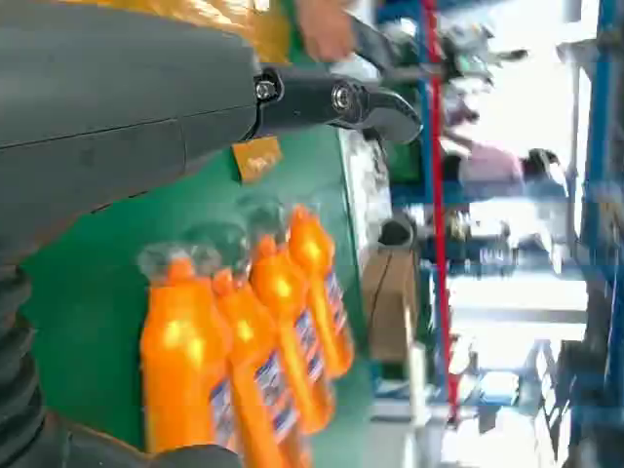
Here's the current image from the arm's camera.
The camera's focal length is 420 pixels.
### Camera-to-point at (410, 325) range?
37.4in

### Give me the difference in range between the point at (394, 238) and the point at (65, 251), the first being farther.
30.2in

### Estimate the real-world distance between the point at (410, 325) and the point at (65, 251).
31.6in

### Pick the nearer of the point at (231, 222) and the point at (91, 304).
the point at (91, 304)

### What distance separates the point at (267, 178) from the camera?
21.5in

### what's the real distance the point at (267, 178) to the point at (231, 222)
4.2in

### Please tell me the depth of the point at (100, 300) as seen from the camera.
11.8in

